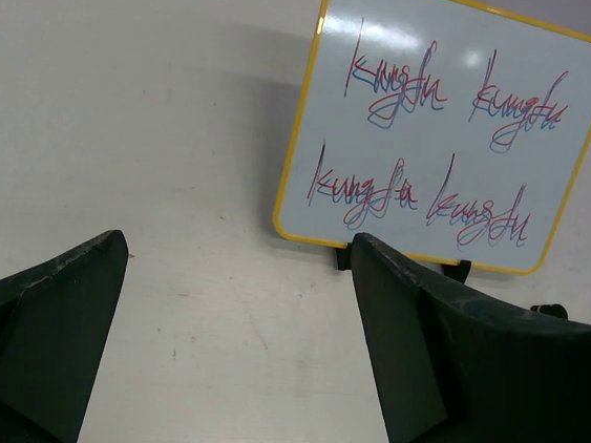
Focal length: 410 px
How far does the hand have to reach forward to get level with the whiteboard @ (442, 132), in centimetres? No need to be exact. About 25cm
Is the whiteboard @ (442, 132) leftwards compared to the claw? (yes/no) No
